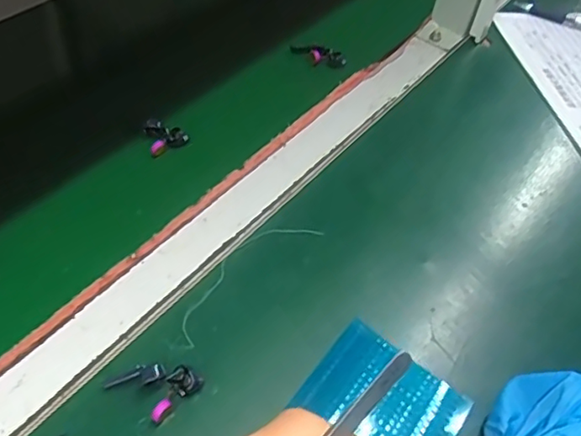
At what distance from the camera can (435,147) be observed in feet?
1.629

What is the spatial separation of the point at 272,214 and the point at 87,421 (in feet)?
0.616

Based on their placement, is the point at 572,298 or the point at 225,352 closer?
the point at 225,352

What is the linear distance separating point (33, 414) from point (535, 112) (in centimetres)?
46.8

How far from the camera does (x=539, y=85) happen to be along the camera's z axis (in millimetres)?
560

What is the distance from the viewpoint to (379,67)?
0.558 metres

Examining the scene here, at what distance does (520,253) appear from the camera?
16.82 inches

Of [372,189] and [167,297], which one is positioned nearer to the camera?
[167,297]

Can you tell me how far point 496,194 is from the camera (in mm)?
462

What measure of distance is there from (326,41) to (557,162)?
239 millimetres

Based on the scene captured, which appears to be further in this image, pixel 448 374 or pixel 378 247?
pixel 378 247

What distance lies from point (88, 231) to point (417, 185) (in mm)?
293

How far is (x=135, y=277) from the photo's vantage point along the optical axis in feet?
1.237

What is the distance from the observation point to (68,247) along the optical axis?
510 millimetres

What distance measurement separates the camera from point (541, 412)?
0.985 feet

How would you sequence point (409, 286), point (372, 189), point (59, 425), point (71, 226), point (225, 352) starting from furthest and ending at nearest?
point (71, 226) → point (372, 189) → point (409, 286) → point (225, 352) → point (59, 425)

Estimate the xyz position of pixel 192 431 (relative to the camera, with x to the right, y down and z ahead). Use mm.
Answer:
(-54, 117, 318)

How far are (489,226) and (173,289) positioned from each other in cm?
23.5

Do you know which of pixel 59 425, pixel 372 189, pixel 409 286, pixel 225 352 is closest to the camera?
pixel 59 425

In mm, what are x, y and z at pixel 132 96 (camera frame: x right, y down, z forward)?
(-376, -289, 1379)

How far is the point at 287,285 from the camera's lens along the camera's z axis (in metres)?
0.385

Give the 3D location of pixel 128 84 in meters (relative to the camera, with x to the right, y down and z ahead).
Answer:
(-0.385, -0.316, 1.373)

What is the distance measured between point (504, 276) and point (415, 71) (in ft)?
0.764
